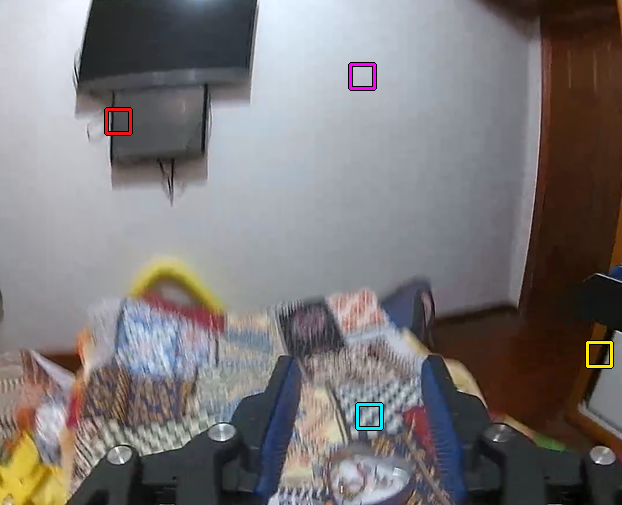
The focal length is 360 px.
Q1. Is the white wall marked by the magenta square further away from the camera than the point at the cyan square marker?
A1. yes

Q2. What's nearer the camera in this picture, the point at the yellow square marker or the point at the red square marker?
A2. point at the yellow square marker

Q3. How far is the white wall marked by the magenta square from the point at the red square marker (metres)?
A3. 1.072

